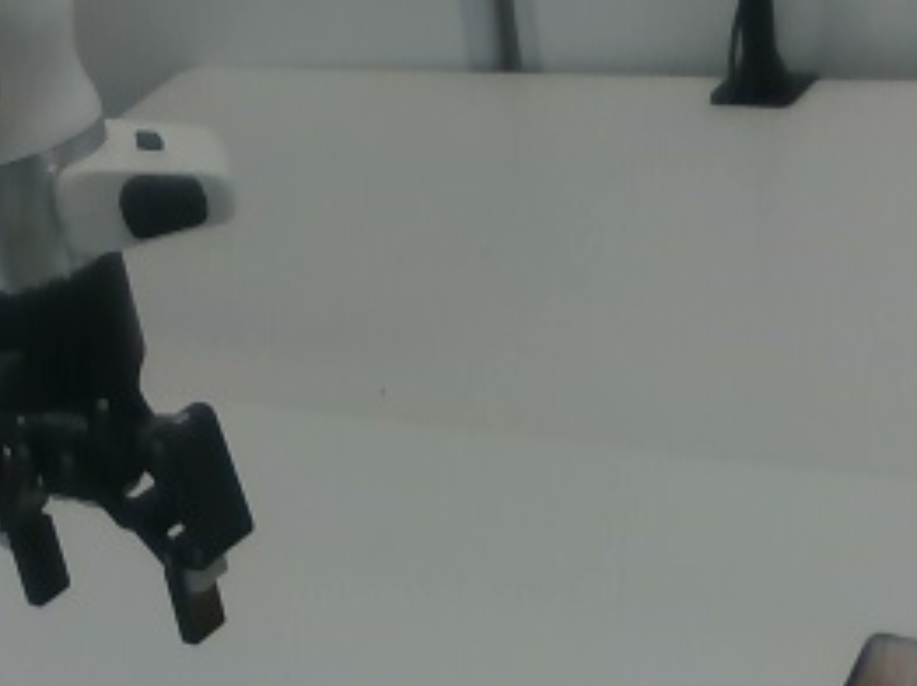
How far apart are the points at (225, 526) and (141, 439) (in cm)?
4.8
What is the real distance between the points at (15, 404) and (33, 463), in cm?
5.1
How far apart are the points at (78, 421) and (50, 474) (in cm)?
3.8
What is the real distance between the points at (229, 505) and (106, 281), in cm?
10.1
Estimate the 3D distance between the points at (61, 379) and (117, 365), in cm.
2.4
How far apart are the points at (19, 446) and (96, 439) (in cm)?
3.9
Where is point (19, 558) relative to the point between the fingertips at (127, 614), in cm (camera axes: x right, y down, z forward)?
-4.8, -2.4, 0.9
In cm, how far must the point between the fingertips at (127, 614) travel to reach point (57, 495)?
6.5
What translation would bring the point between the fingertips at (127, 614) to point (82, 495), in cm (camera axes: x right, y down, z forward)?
-1.5, -5.0, -4.2
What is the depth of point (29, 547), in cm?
92.0
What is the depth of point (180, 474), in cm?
82.1
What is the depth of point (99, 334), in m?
0.820
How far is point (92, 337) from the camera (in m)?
0.818
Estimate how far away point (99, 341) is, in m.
0.821
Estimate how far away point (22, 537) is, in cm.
91.6
